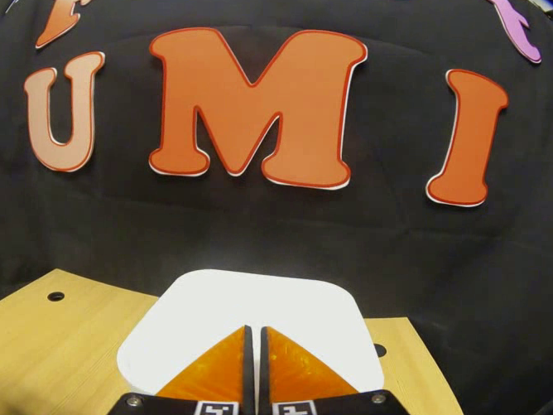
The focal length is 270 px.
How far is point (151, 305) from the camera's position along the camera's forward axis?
562mm

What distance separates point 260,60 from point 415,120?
10.72 inches

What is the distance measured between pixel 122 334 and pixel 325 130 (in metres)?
0.604

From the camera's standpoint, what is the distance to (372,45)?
0.330 m

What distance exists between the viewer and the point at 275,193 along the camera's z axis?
451 millimetres

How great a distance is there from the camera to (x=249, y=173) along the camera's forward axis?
43.8 cm

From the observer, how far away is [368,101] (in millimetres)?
373

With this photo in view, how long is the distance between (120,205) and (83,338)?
350 mm

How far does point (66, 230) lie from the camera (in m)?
0.533

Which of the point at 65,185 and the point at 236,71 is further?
the point at 65,185

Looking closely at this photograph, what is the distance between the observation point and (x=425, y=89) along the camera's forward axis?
1.157 feet

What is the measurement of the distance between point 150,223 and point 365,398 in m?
0.525

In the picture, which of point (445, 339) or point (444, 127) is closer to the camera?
point (444, 127)

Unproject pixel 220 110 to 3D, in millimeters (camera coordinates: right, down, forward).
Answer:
(-86, -176, 390)

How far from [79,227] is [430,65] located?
0.848 metres

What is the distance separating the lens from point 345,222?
0.465 m

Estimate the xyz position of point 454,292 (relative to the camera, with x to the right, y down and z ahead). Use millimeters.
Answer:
(446, 230, 513)

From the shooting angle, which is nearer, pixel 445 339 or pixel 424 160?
pixel 424 160

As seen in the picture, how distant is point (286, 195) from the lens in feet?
1.478

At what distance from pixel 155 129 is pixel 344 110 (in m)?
0.321

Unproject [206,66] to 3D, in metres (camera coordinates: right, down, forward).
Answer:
(-0.105, -0.257, 0.356)
